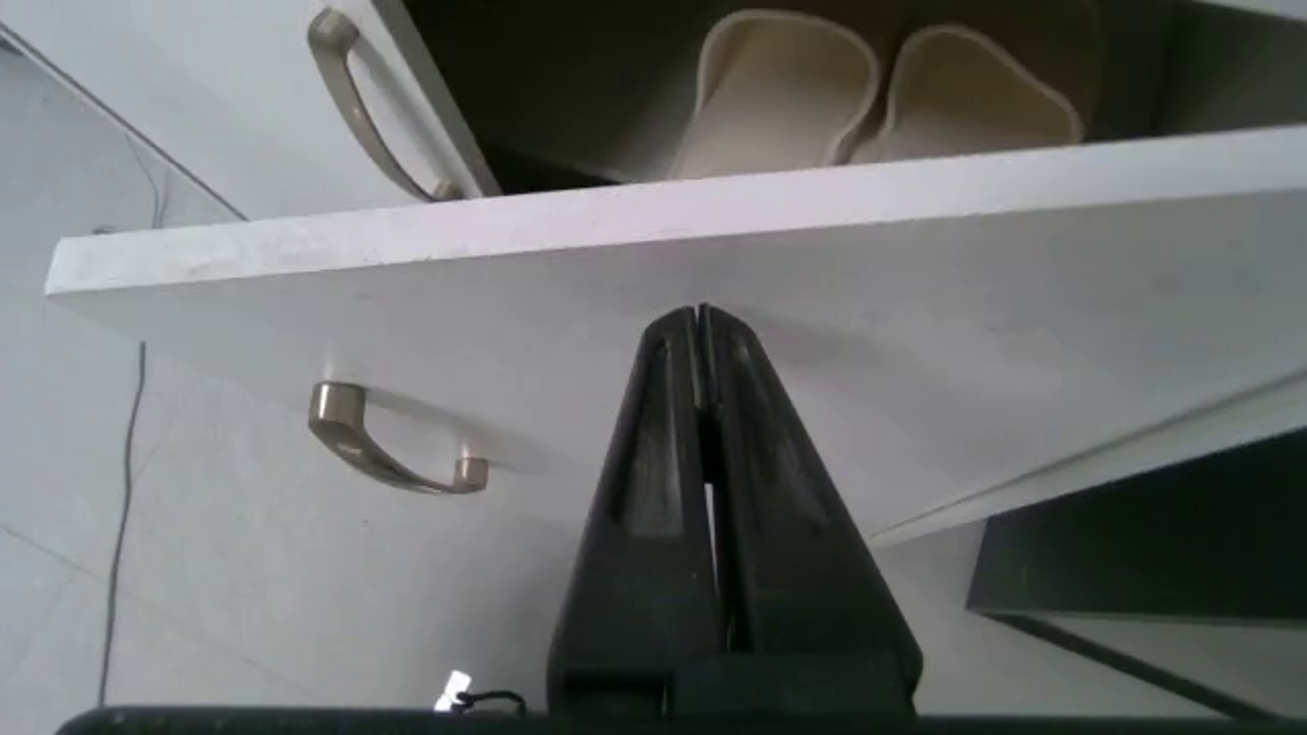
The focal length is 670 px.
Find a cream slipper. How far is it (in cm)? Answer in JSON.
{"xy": [760, 135], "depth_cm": 36.4}
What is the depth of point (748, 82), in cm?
37.5
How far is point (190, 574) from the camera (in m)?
1.043
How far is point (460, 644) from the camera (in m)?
0.948
